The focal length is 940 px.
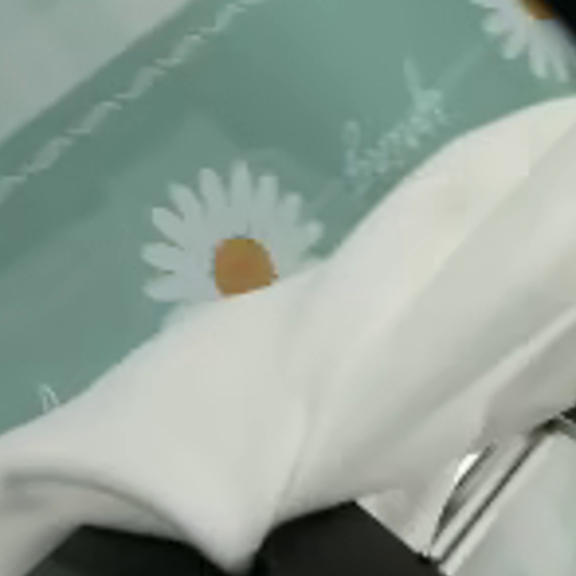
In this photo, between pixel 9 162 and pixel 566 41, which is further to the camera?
pixel 566 41

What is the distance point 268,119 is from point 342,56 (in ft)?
0.240

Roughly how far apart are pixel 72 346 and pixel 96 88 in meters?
0.144

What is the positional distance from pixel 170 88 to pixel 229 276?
11.3cm

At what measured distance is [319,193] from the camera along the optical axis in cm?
57.6

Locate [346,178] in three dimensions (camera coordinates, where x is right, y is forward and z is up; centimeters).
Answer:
(3.6, 58.8, 6.8)

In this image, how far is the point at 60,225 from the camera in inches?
19.49

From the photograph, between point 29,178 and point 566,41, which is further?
point 566,41

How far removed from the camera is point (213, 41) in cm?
55.9

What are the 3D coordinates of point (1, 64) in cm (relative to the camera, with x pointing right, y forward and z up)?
(-15.0, 49.3, 11.8)

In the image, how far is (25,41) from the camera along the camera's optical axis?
50.2 centimetres

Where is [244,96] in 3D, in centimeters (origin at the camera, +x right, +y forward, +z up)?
(-2.6, 56.3, 11.4)

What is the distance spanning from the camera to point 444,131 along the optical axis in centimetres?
63.2

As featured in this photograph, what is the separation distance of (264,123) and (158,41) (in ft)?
0.256

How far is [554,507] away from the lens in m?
0.610

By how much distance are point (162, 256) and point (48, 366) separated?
89 millimetres

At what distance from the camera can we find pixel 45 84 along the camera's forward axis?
503mm

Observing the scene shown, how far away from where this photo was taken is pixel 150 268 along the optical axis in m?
0.515

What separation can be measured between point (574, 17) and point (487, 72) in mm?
101

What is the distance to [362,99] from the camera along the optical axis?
604 millimetres

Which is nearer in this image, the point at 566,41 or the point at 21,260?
the point at 21,260
